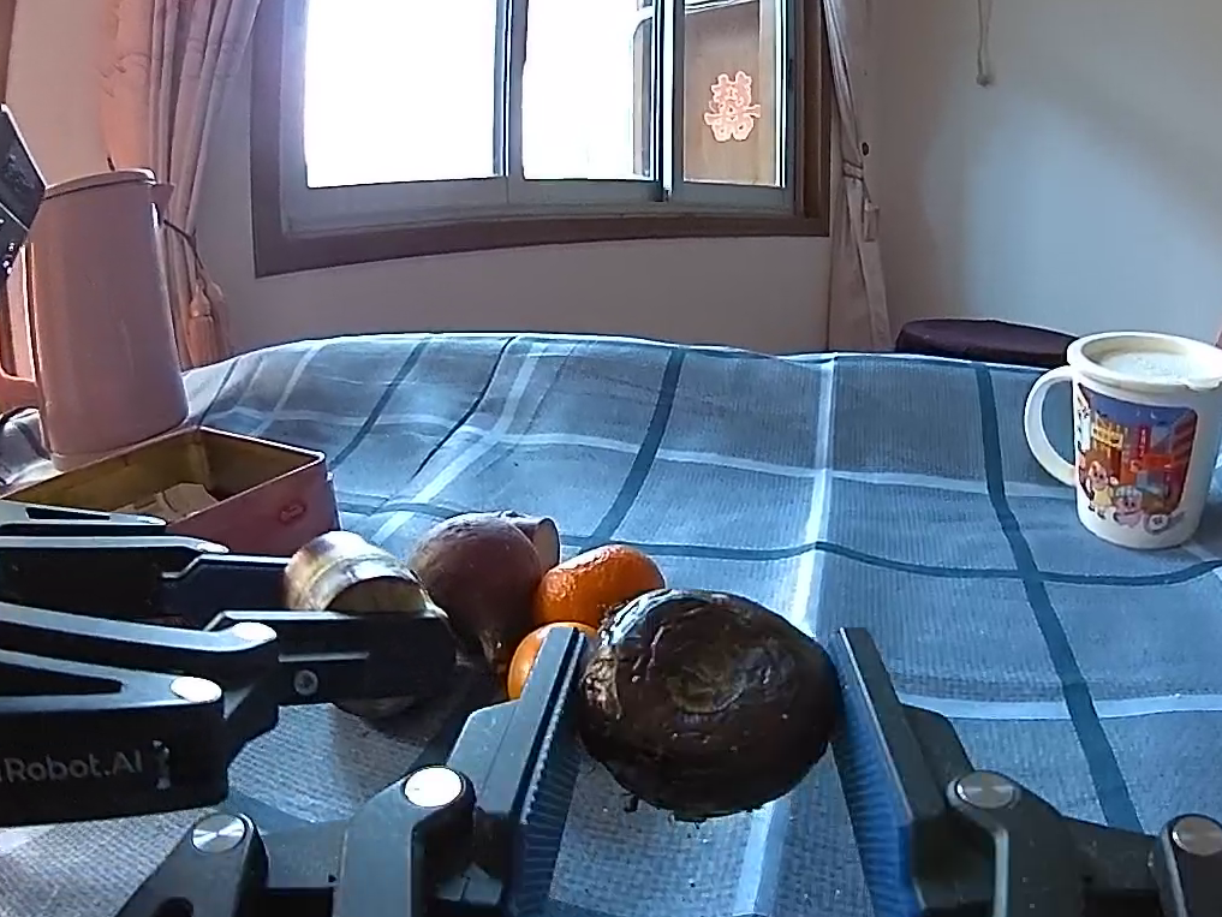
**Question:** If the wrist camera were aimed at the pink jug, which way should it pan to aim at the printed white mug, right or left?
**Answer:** right

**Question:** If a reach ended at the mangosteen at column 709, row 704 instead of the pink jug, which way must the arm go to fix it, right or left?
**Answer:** left

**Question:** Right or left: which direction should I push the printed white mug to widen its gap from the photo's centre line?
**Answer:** right

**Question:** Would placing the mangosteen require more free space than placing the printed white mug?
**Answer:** no

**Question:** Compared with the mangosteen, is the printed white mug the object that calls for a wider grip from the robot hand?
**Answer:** yes

